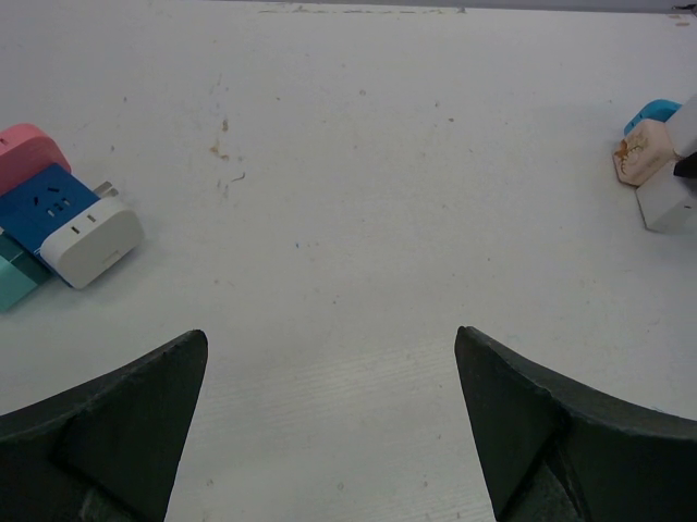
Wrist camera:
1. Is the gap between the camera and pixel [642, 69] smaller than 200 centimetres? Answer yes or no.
yes
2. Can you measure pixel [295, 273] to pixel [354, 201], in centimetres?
I'd say 9.7 centimetres.
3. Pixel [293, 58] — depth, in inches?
I'd say 19.4 inches.
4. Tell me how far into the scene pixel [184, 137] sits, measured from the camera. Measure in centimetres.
41.6 centimetres or so.
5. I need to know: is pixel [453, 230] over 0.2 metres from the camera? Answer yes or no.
yes
